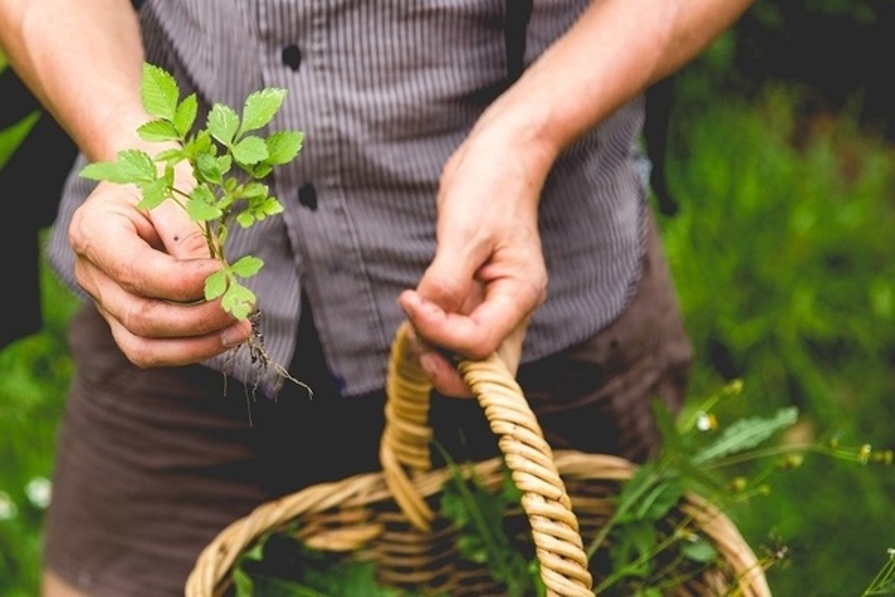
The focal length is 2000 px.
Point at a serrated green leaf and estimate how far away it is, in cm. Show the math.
Position in the image: (746, 435)
Opposite edges: (692, 460), (798, 411)
Apparent size = √((798 - 692)² + (460 - 411)²) = 117 px
Physical size ≈ 6.3 cm
Depth = focal length × physical size / apparent size = 2000 × 6.3 / 117 = 107.7 cm
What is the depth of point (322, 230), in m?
1.080
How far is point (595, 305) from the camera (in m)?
1.132
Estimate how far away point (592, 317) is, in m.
1.132
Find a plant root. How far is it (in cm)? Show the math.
Position in the image: (260, 366)
Opposite edges: (249, 314), (276, 397)
Apparent size = √((276 - 249)² + (397 - 314)²) = 87 px
Physical size ≈ 4.5 cm
Depth = focal length × physical size / apparent size = 2000 × 4.5 / 87 = 103.4 cm
